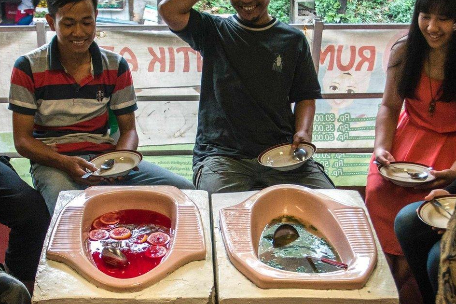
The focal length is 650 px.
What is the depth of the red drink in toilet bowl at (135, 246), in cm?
225.2
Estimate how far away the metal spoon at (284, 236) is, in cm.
232.4
